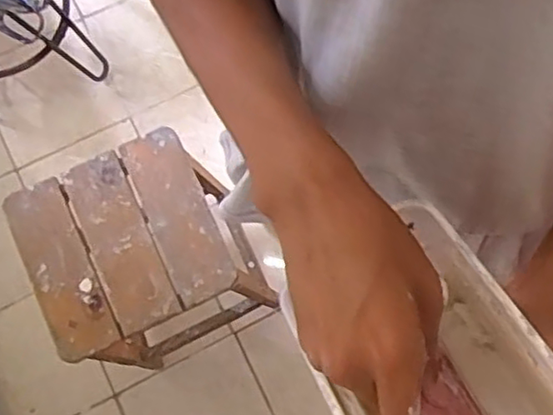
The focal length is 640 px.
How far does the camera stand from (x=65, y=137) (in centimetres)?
173.8

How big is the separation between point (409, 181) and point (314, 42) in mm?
125

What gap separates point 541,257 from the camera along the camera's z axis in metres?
0.441

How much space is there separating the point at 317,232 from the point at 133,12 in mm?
1634

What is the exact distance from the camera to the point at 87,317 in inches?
41.59

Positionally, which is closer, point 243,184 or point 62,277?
point 243,184

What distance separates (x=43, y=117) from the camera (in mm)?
1918

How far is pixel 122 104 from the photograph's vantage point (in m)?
1.708

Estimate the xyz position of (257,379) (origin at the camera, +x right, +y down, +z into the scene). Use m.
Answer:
(-0.039, 0.404, 1.509)

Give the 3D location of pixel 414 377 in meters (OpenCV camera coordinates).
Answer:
(0.067, 0.082, 0.300)

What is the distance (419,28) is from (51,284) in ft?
2.931

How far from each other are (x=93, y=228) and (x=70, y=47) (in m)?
0.665

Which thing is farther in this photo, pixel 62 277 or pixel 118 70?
pixel 118 70

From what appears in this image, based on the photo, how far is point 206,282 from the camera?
1044 millimetres

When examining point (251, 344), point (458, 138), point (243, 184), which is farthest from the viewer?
point (251, 344)

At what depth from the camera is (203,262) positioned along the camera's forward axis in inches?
40.94

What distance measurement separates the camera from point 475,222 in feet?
1.466

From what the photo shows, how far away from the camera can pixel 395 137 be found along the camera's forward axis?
39.5 cm

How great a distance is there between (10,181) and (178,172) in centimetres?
77.2

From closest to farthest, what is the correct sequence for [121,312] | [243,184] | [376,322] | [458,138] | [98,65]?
[376,322]
[458,138]
[243,184]
[121,312]
[98,65]

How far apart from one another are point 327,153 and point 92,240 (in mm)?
810

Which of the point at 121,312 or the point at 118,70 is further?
the point at 118,70

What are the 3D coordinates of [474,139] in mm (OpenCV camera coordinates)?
(121, -42, 380)
